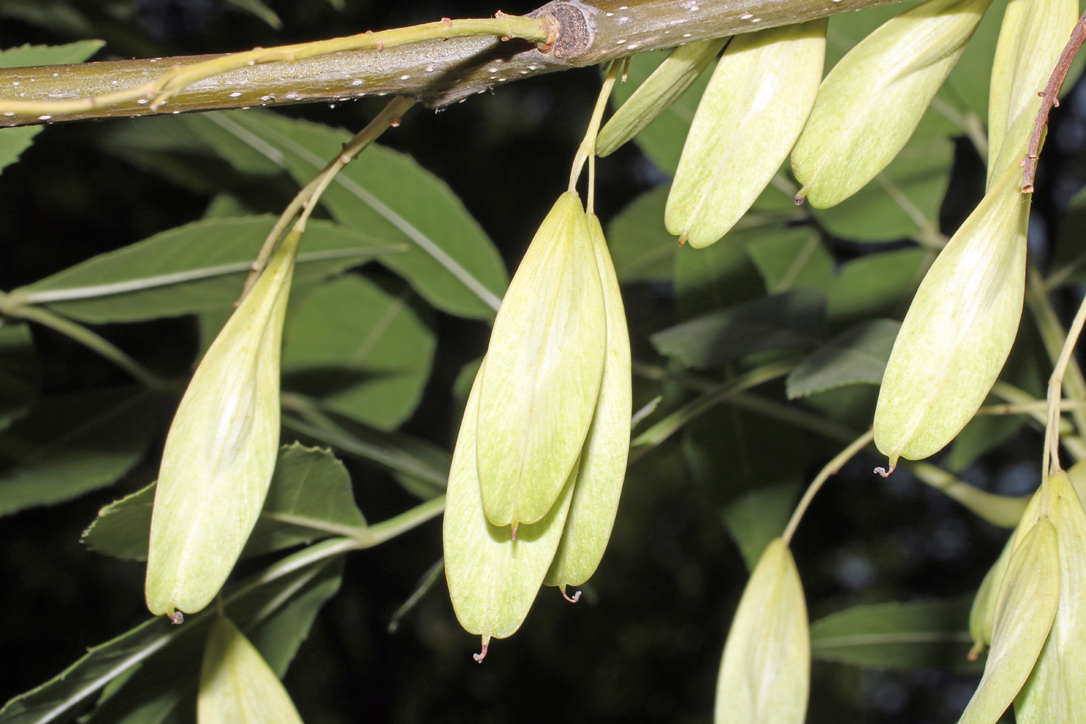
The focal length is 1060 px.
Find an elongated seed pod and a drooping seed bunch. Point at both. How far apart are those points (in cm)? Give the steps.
Elongated seed pod: pixel (220, 452), depth ≈ 10.8 cm
Drooping seed bunch: pixel (541, 433), depth ≈ 9.7 cm
Gap across the image ≈ 3.3 cm
Depth gap = 10.8 - 9.7 = 1.1 cm
Straight-line distance = √(gap across the image² + depth gap²) = √(3.3² + 1.1²) = 3.5 cm
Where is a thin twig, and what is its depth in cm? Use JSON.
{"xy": [323, 181], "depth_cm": 10.9}
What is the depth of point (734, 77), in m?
0.109
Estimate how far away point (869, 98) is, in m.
0.111
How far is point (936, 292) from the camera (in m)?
0.102
